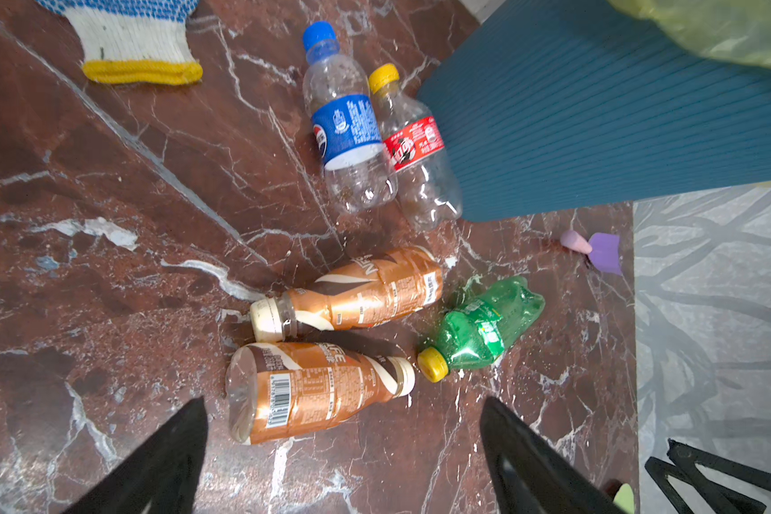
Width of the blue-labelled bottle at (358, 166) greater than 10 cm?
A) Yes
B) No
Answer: B
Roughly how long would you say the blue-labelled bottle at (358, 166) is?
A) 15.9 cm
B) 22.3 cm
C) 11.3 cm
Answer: A
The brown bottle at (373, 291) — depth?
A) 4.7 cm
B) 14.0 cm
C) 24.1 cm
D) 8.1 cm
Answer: C
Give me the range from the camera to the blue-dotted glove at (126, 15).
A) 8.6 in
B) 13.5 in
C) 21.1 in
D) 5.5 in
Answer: A
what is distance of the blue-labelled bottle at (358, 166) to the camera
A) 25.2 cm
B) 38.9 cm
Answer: A
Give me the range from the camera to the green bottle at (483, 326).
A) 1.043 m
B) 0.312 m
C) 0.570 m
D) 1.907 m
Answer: B
